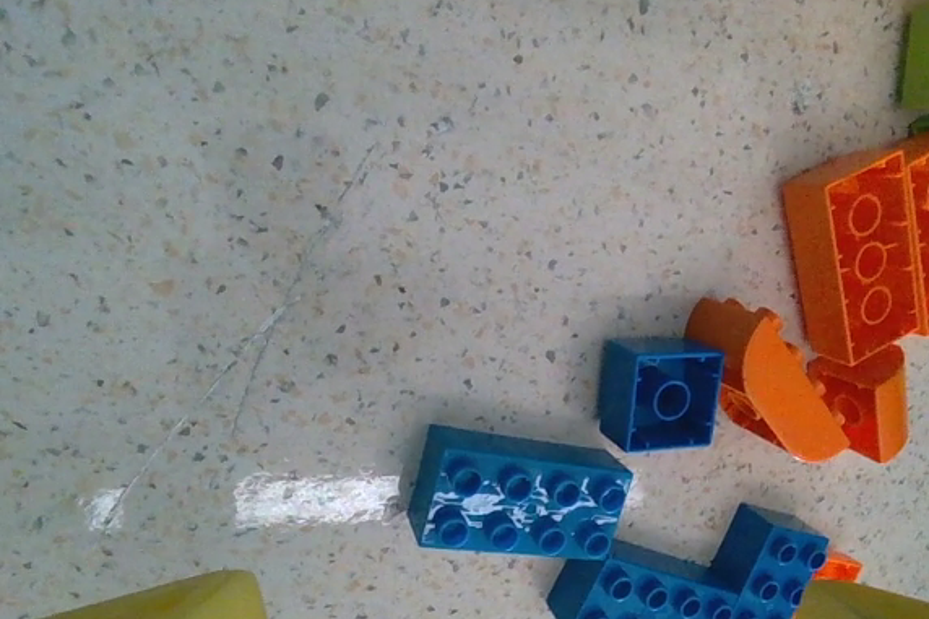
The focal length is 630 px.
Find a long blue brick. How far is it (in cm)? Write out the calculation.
Position in the image: (520, 489)
Edge pixels: (415, 484), (621, 515)
Apparent span = sqrt((621 - 415)^2 + (515 - 484)^2) = 208 px
Physical span: about 6.6 cm
Depth = focal length * physical span / apparent span = 630 * 6.6 / 208 = 20.0 cm
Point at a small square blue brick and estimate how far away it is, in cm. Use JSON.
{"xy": [661, 395], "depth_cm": 20.1}
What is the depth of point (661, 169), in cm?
19.5
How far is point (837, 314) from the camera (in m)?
0.209
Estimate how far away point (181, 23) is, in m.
0.145
